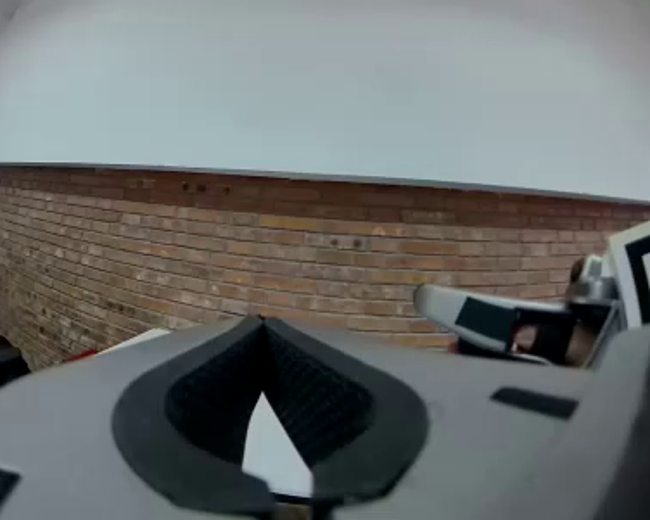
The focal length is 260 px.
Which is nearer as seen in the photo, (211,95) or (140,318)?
(211,95)

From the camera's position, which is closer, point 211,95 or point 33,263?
point 211,95

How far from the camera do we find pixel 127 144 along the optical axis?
0.817 meters

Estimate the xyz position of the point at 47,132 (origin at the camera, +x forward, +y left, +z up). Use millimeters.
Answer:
(775, 1454, 593)

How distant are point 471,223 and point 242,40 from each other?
124.7 centimetres

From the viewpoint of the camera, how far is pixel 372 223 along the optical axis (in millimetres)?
1034

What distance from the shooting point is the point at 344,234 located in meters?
1.029

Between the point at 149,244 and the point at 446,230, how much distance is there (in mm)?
1251

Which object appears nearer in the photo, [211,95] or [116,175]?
[211,95]

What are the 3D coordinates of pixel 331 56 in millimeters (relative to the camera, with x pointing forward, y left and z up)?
(847, -64, 797)

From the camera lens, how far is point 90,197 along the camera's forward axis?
3.129 feet

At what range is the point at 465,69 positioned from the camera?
88.3cm

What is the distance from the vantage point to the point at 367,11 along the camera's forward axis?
2.769 feet

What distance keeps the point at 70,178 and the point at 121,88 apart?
1.981ft

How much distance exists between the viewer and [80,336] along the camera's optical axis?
98.5 centimetres

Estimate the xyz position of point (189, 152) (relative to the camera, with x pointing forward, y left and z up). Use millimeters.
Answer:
(838, 509, 394)

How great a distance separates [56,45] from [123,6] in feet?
1.938

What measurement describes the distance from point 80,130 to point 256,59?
946 millimetres

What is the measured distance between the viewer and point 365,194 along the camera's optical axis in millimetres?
1026

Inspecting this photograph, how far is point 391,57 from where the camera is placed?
2.829 feet

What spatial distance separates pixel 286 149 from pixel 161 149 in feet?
1.680
